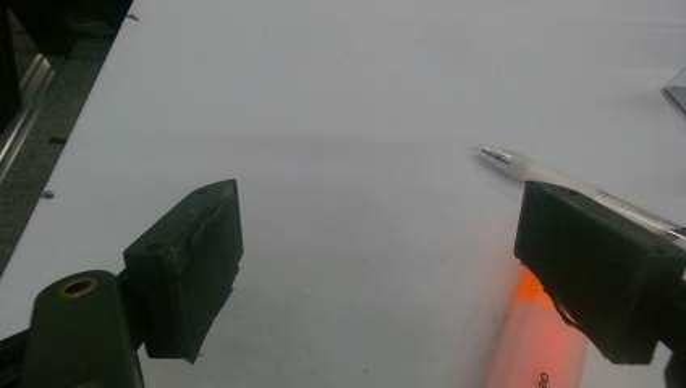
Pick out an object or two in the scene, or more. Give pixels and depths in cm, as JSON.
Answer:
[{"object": "marker", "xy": [539, 343], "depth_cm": 11.1}]

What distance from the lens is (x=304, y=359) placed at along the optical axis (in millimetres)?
116

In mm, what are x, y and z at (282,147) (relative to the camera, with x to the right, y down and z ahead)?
(-28, -22, 164)

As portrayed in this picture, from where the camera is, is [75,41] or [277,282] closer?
[277,282]

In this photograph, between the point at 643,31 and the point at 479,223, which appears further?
the point at 643,31

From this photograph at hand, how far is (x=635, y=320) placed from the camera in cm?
6.5

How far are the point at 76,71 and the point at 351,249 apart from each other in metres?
1.350

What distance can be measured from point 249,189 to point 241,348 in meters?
0.063

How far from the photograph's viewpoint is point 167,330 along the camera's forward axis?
0.066m

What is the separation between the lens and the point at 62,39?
1.097 metres

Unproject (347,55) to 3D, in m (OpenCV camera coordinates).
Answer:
(0.002, -0.082, 0.207)

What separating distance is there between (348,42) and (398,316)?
163mm

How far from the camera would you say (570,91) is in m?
0.214

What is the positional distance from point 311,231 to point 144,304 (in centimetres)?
8.1

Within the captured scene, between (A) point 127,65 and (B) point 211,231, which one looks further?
(A) point 127,65

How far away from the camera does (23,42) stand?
3.570 feet

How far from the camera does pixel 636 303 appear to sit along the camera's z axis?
6.4 cm

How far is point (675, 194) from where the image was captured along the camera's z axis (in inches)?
6.94
